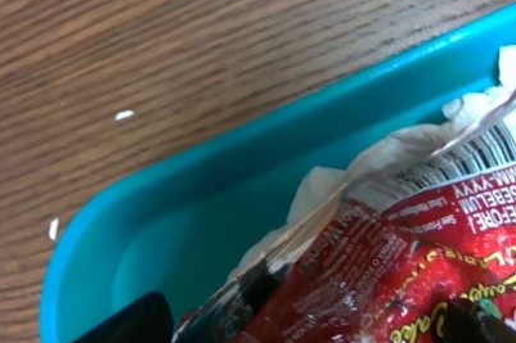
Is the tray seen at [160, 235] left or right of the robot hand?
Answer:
Left.
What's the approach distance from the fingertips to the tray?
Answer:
4.2 cm.
